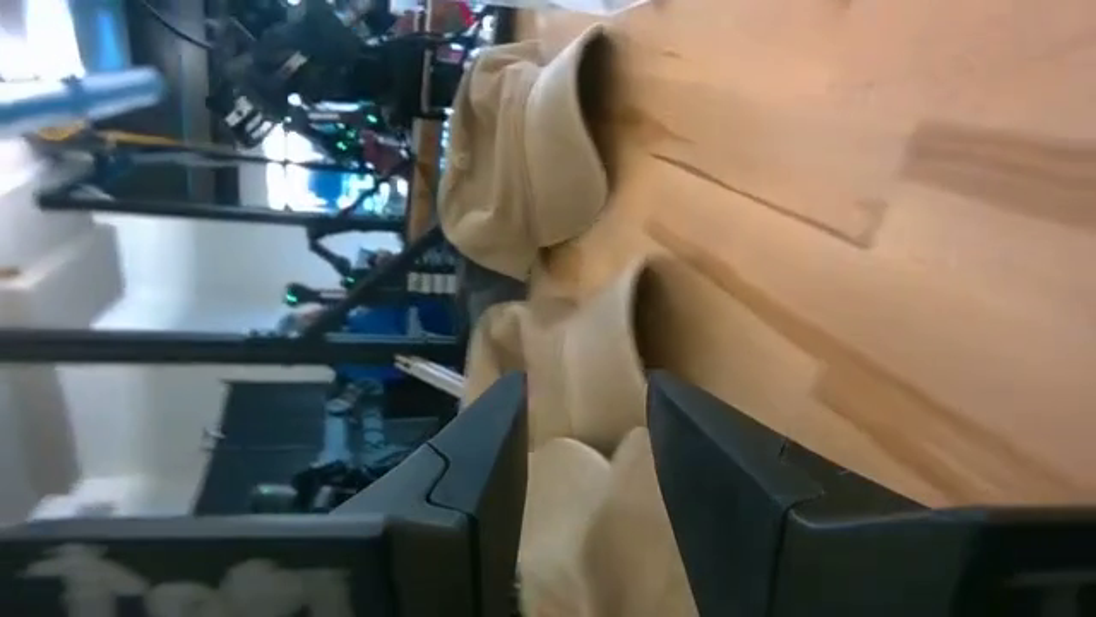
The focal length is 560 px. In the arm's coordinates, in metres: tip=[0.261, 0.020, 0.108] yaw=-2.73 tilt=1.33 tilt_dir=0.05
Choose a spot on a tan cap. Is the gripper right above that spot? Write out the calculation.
Tan cap: pixel (523, 196)
Where the gripper would land: (1036, 383)
Offset right in the picture ≈ -0.316 m
Offset up in the picture ≈ 0.102 m
Picture right, in the arm's axes = (cos(yaw), sin(yaw)) = (cos(-2.73), sin(-2.73)) = (-0.916, -0.400)
Picture up, in the arm's axes = (-sin(yaw), cos(yaw)) = (0.400, -0.916)
Move = offset right × picture right + offset up × picture up = -0.316 × (-0.916, -0.400) + 0.102 × (0.400, -0.916) = (0.330, 0.033) m
Target = tip + move = (0.261, 0.020) + (0.330, 0.033) = (0.591, 0.053) m
Distance to move = √(0.330² + 0.033²) = 0.332 m
Lined up (within 0.02 m)? 0.332 ≥ 0.02, so no
